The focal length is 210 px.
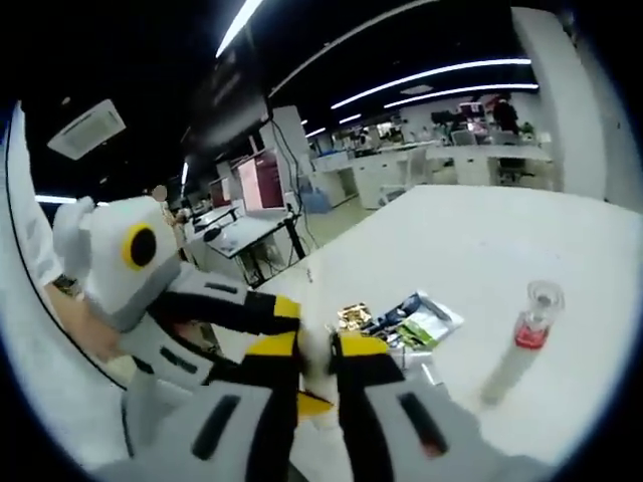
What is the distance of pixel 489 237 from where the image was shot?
1.417 ft

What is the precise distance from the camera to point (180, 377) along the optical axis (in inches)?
3.00

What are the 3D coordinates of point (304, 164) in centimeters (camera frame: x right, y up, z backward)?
(-29.3, 152.7, -406.0)

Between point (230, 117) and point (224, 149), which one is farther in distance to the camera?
point (224, 149)

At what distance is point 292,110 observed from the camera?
441.6 cm

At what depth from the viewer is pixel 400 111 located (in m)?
4.680

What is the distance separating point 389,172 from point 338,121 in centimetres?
340.4

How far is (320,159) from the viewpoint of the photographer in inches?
144.38

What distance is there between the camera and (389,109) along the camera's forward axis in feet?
15.221

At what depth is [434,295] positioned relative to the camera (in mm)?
352

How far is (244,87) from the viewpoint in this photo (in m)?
0.446

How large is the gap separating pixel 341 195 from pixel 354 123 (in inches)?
100.95

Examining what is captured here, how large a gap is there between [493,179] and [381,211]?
1.944 m

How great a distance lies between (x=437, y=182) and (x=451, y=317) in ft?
12.478

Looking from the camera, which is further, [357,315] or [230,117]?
[230,117]

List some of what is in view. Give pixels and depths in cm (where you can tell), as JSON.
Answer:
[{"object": "pale tube", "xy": [316, 364], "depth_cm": 9.3}, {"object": "table", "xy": [522, 251]}, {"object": "clear bottle", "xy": [524, 341]}]

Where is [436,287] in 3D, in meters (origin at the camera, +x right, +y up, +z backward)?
(0.234, -0.096, -0.368)

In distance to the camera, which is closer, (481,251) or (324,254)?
(481,251)
